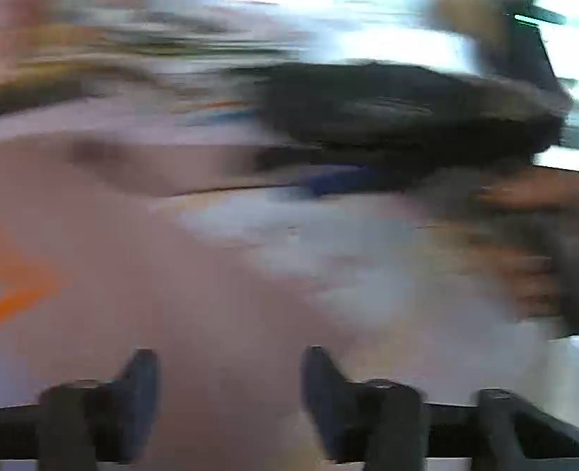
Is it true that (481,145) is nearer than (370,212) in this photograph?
Yes

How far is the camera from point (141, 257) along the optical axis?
14.22 inches

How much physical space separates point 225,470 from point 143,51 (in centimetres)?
59.5

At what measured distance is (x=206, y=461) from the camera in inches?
8.64

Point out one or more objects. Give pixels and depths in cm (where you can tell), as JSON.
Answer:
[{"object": "pink fabric", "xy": [160, 297], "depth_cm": 32.3}, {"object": "dark blurred mass", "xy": [408, 113]}]

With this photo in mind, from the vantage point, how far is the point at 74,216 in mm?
394

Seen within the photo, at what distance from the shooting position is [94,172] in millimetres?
477

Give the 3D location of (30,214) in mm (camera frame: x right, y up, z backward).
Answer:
(-202, 17, -381)

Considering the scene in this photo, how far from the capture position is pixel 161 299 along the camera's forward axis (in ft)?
1.055

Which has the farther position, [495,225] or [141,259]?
[141,259]

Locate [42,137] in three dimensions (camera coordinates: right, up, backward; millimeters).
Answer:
(-274, 111, -539)

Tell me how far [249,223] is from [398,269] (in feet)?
0.416

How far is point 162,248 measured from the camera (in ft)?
1.238

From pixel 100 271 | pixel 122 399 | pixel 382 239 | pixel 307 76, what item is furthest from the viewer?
pixel 307 76

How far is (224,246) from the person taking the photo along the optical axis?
15.61 inches

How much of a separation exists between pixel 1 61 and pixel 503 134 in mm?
560

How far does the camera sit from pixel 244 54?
65.1 centimetres

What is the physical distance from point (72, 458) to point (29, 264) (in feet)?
0.938
